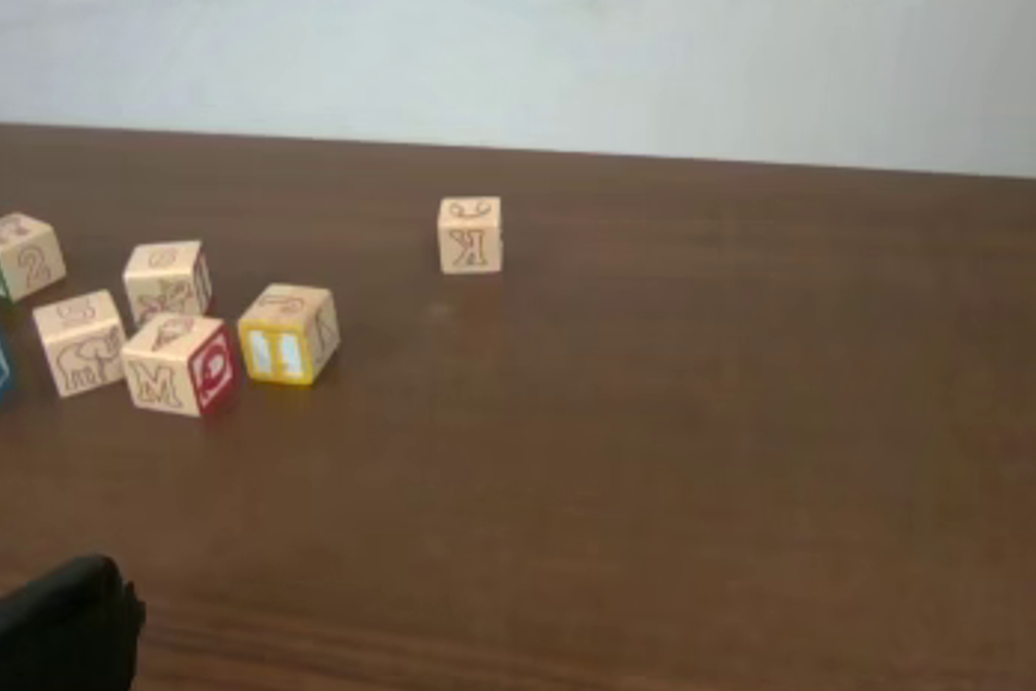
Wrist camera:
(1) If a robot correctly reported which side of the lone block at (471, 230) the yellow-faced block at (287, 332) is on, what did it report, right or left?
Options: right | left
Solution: left
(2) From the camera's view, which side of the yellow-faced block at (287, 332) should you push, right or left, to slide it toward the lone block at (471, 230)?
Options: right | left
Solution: left
